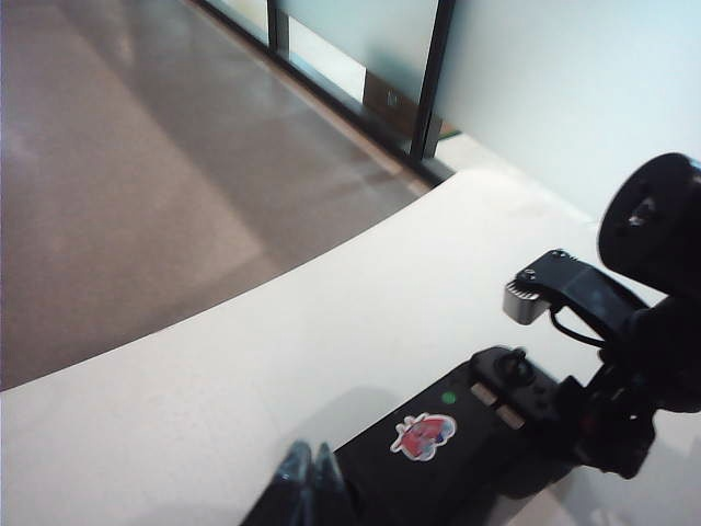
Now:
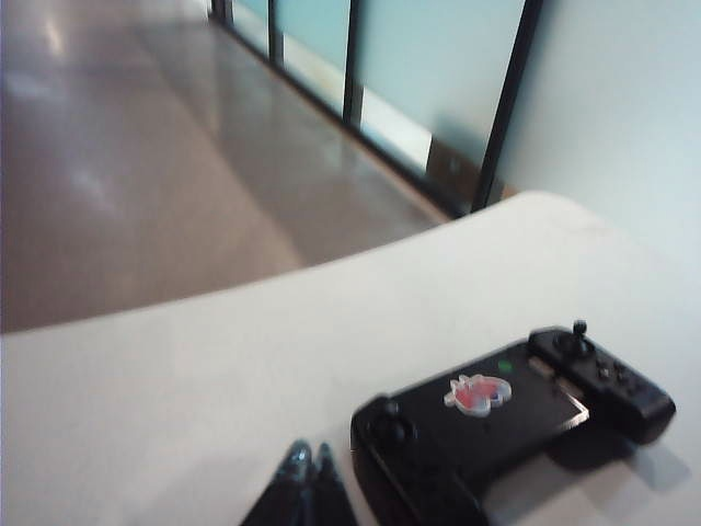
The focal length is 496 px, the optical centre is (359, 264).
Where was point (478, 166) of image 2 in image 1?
[415, 102]
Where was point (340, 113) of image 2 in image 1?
[265, 43]
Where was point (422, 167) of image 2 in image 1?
[358, 101]
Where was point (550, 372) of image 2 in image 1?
[492, 399]
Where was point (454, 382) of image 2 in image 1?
[400, 428]
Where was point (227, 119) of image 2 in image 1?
[140, 57]
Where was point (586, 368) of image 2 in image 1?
[526, 395]
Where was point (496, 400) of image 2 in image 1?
[441, 443]
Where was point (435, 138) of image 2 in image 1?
[369, 70]
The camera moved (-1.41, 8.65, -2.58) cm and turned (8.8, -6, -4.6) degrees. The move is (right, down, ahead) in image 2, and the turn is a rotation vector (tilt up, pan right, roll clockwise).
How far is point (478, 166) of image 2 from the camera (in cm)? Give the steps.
Match in image 1: (415, 102)
Lens distortion: small
Corrected for the turn = (415, 102) rotated by (-8.8, 6, 4.6) degrees = (475, 188)
Parallax in y = 188 − 166 = 22 px
Pixels from centre = 188 − 264 = -76 px
Depth = (focal length × move down − pixels from centre × move ahead) ÷ parallax = (496 × 8.65 − (-76) × (-2.58)) ÷ 22 = (4290.4 − 196.08) ÷ 22 = 4094.32 ÷ 22 = 186.1 cm
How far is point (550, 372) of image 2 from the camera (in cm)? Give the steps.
Match in image 1: (492, 399)
Lens distortion: small
Corrected for the turn = (492, 399) rotated by (-8.8, 6, 4.6) degrees = (544, 505)
Parallax in y = 505 − 372 = 133 px
Pixels from centre = 505 − 264 = 241 px
Depth = (focal length × move down − pixels from centre × move ahead) ÷ parallax = (496 × 8.65 − 241 × (-2.58)) ÷ 133 = (4290.4 − (-621.78)) ÷ 133 = 4912.18 ÷ 133 = 36.9 cm
